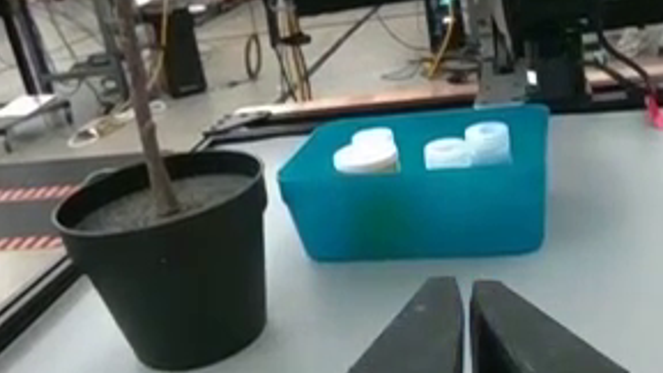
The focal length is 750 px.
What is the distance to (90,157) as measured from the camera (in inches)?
119.14

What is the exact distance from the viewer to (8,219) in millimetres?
2653

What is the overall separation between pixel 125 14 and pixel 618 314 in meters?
0.295

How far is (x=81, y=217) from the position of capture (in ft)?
1.520

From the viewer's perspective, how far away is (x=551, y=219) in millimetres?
460

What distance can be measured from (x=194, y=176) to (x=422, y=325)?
400mm

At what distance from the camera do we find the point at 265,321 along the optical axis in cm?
44.7

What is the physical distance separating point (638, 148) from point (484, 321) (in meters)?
0.474

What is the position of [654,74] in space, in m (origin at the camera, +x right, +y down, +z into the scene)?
(0.276, -0.095, 0.612)

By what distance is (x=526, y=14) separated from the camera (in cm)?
68.1

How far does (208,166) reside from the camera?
47.0 cm

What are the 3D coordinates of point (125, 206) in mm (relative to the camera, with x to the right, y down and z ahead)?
(-125, 12, 473)

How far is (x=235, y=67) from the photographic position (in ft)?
11.834

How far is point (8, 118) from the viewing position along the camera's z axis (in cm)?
347.1

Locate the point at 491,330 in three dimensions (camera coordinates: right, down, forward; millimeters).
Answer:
(19, 17, 85)
